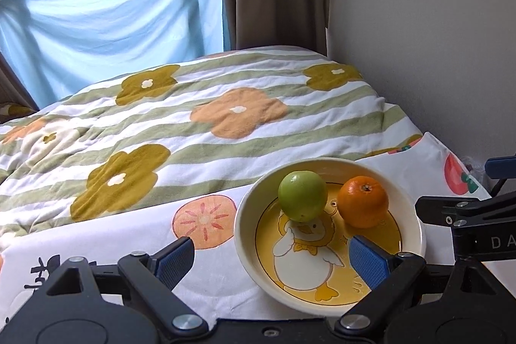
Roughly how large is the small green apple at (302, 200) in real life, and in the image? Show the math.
Real size ≈ 5.2 cm
Edges: (302, 171), (302, 221)
Size in the image = 221 − 171 = 50 px
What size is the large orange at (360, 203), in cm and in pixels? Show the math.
Real size ≈ 5.4 cm
Edges: (341, 216), (383, 188)
Size in the image = √((383 − 341)² + (216 − 188)²) = 50 px
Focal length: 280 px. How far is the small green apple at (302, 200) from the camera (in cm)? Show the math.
Depth = focal length × real size ÷ size in the image = 280 × 5.2 ÷ 50 = 29.1 cm
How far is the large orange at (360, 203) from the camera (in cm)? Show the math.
Depth = focal length × real size ÷ size in the image = 280 × 5.4 ÷ 50 = 30.2 cm
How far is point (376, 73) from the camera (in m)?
1.077
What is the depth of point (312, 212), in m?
0.290
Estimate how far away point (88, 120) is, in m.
0.874
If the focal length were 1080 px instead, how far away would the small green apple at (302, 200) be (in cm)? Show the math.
Depth = focal length × real size ÷ size in the image = 1080 × 5.2 ÷ 50 = 112.3 cm
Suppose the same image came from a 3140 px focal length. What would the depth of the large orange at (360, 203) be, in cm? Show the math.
Depth = focal length × real size ÷ size in the image = 3140 × 5.4 ÷ 50 = 339.1 cm
